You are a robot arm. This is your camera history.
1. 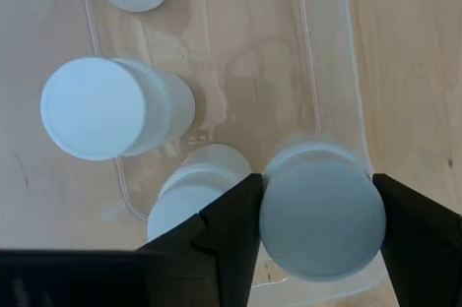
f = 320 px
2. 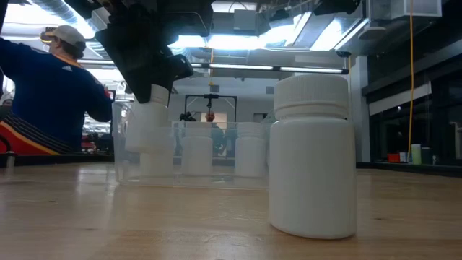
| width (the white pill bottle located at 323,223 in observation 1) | 35mm |
